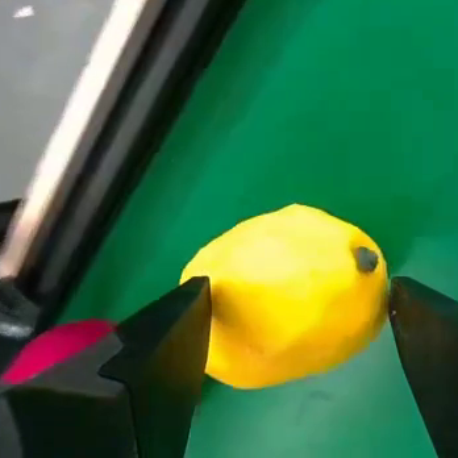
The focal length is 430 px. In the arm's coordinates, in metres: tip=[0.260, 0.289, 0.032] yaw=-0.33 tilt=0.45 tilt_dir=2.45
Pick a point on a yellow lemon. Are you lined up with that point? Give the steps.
Yellow lemon: at (291, 294)
Where the gripper would land: (306, 299)
Error right in the image ≈ -0.001 m
Error up in the image ≈ 0.003 m
Image right, in the arm's axes = (cos(yaw), sin(yaw)) = (cos(-0.33), sin(-0.33)) = (0.946, -0.324)
Image up, in the arm's axes = (-sin(yaw), cos(yaw)) = (0.324, 0.946)
Move = error right × image right + error up × image up = -0.001 × (0.946, -0.324) + 0.003 × (0.324, 0.946) = (0.000, 0.003) m
New position = tip + move = (0.260, 0.289) + (0.000, 0.003) = (0.260, 0.292) m
Distance to move = √(0.000² + 0.003²) = 0.003 m
Lined up (within 0.02 m)? 0.003 < 0.02, so yes
